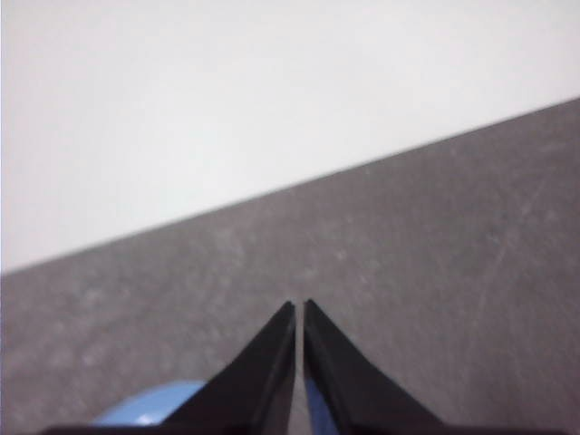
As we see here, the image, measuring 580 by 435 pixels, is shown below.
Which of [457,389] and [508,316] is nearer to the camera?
[457,389]

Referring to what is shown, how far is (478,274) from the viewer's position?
0.395 meters

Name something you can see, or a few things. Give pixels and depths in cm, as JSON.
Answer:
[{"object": "blue plate", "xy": [149, 406], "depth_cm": 36.3}]

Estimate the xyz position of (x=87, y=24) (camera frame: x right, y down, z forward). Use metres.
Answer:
(-0.336, -0.308, 0.657)

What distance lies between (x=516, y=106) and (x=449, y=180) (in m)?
0.214

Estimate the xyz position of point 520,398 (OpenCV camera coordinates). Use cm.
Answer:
(15.1, 12.4, 27.8)

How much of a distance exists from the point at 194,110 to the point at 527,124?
1.795ft

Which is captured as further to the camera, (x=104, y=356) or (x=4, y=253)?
(x=4, y=253)

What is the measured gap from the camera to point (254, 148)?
0.734m

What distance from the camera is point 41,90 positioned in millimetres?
710

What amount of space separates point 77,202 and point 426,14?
0.713 m

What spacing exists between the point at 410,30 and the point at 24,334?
732 millimetres

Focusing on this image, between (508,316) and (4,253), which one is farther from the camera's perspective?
(4,253)

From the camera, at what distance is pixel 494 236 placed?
1.436ft

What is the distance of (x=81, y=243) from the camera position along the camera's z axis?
85.5 centimetres

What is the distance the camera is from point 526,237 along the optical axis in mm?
418

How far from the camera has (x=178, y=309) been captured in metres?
0.518

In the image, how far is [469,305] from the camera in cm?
36.4
